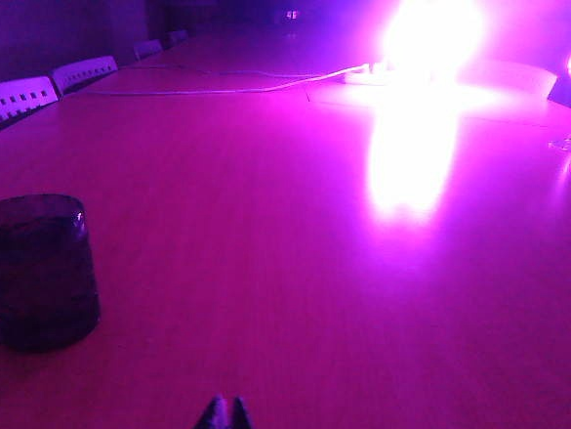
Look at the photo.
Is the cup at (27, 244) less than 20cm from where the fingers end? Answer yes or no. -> No
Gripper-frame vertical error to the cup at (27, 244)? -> Down 7.9cm
